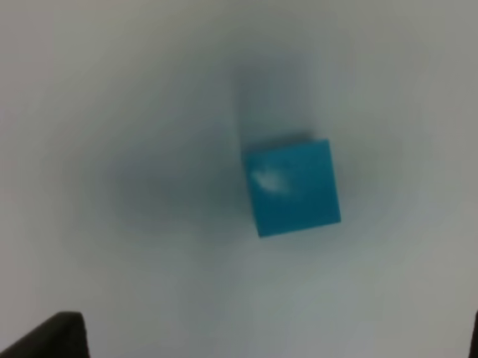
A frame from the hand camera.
Measured left/right from the fingertips, the blue cube near <293, 188> sits 7 millimeters to the right.
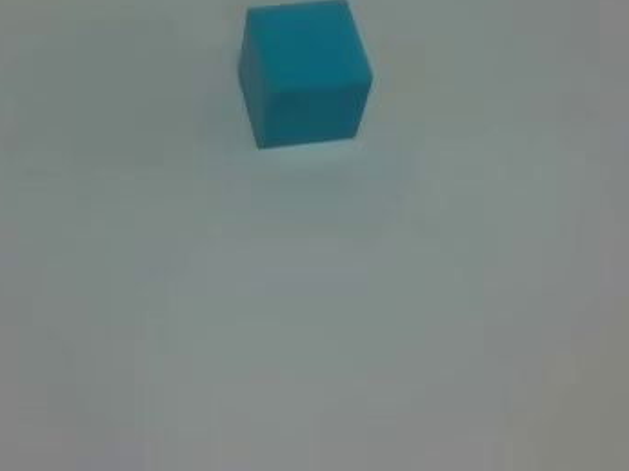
Measured left/right from the fingertips, the blue cube near <304, 71> sits 13 millimeters to the right.
